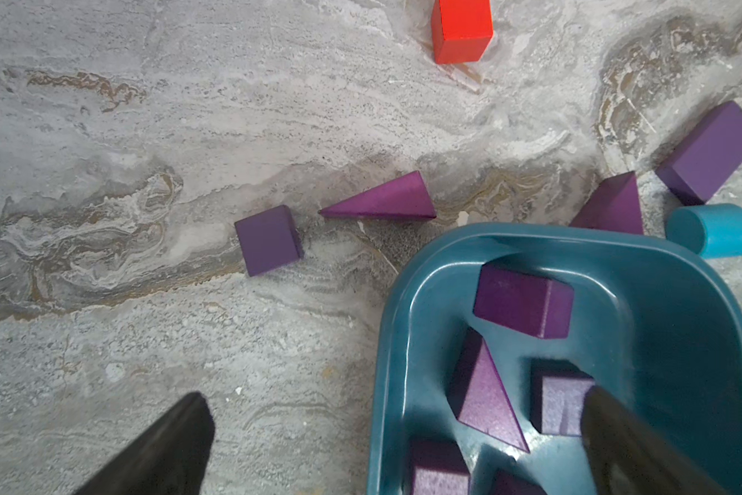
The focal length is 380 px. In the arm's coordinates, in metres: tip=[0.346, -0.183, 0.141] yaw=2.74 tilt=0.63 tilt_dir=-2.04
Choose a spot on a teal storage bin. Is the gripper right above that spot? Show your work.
Teal storage bin: at (680, 251)
Spot straight below the gripper: (389, 350)
Offset right in the image ≈ 0.130 m
Offset up in the image ≈ 0.037 m
Image right, in the arm's axes = (cos(yaw), sin(yaw)) = (cos(2.74), sin(2.74)) = (-0.920, 0.391)
Image up, in the arm's axes = (-sin(yaw), cos(yaw)) = (-0.391, -0.920)
Move = offset right × image right + offset up × image up = 0.130 × (-0.920, 0.391) + 0.037 × (-0.391, -0.920) = (-0.134, 0.017) m
Target = tip + move = (0.346, -0.183) + (-0.134, 0.017) = (0.212, -0.166) m
Length of the move = √((-0.134)² + 0.017²) = 0.135 m
Lined up (within 0.02 m)? 0.135 ≥ 0.02, so no
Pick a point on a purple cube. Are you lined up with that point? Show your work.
Purple cube: at (270, 239)
Spot straight below the gripper: (389, 350)
Offset right in the image ≈ -0.063 m
Offset up in the image ≈ 0.046 m
Image right, in the arm's axes = (cos(yaw), sin(yaw)) = (cos(2.74), sin(2.74)) = (-0.920, 0.391)
Image up, in the arm's axes = (-sin(yaw), cos(yaw)) = (-0.391, -0.920)
Move = offset right × image right + offset up × image up = -0.063 × (-0.920, 0.391) + 0.046 × (-0.391, -0.920) = (0.040, -0.067) m
Target = tip + move = (0.346, -0.183) + (0.040, -0.067) = (0.386, -0.250) m
Length of the move = √(0.040² + (-0.067)²) = 0.078 m
Lined up (within 0.02 m)? 0.078 ≥ 0.02, so no
